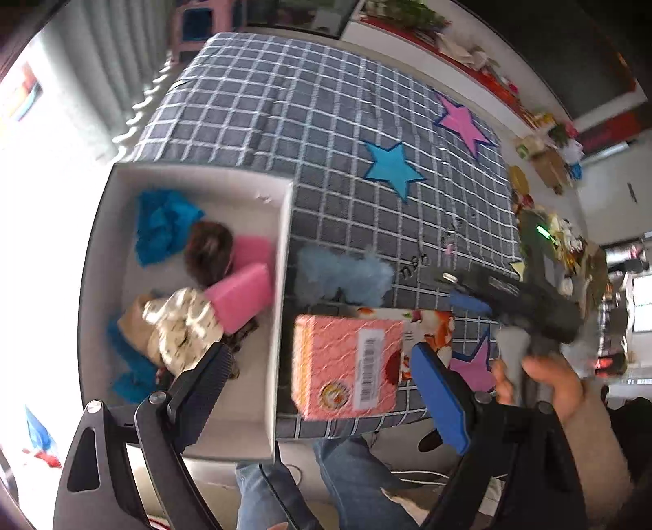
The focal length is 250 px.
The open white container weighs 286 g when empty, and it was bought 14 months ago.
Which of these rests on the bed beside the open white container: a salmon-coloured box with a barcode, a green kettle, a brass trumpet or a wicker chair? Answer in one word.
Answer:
Box
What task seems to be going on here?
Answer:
Someone seems to be using hand-held grippers to sort small items into a container.
Is it the point near (179, 321) or the point near (342, 277) that's farther from the camera? Use a full sentence.
Answer:
Of the point near (179, 321) and the point near (342, 277), the camera is farther from the point near (342, 277).
Under 100 mm from the camera, the pink carton near (346, 367)?
Answer:
nope
Estimate the camera's range to the white open box near (285, 228). Report lengths in millimeters. Roughly is fine. Use a full sentence.
Answer:
The range from the camera to the white open box near (285, 228) is 238 mm.
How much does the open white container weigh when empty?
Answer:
286 g
What's the distance from my viewpoint to the checked tablecloth near (326, 122)? Report lengths in millimeters. Roughly is fine. Use a full sentence.
Answer:
Looking through the camera, the checked tablecloth near (326, 122) is about 364 mm away.
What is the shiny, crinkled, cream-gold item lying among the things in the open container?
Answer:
A bunched-up satiny fabric item
